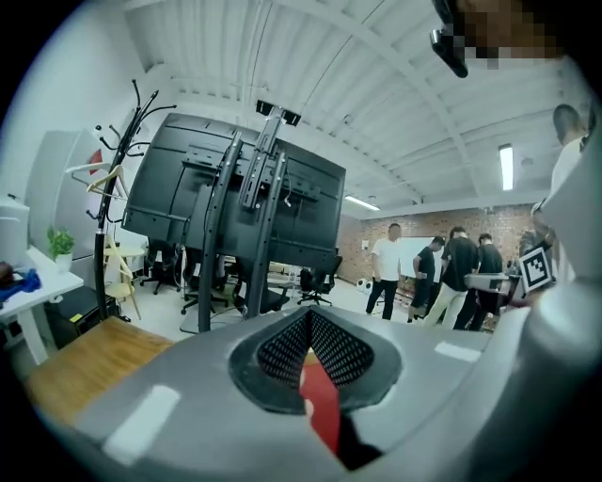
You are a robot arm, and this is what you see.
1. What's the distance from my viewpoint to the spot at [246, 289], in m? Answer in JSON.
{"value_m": 1.26}
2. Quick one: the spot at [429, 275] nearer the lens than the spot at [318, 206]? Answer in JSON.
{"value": false}
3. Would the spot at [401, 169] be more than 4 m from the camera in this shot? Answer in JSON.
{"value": false}
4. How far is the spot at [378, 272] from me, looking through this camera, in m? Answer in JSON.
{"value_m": 1.93}
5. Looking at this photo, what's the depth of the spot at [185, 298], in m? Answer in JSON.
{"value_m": 1.54}
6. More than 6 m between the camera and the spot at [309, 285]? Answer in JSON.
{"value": false}
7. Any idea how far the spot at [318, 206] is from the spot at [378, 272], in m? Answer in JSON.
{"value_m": 1.67}
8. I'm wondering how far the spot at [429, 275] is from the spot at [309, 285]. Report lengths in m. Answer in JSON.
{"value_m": 2.05}
